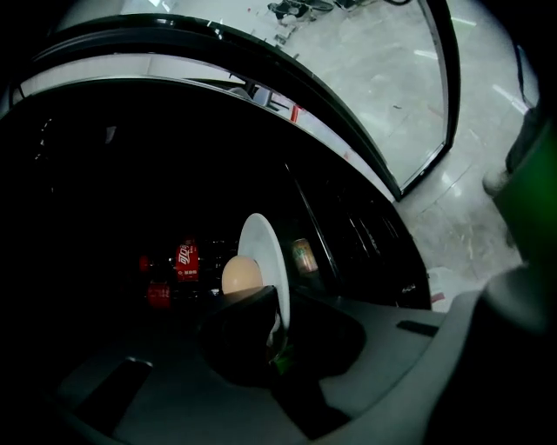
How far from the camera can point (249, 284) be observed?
118mm
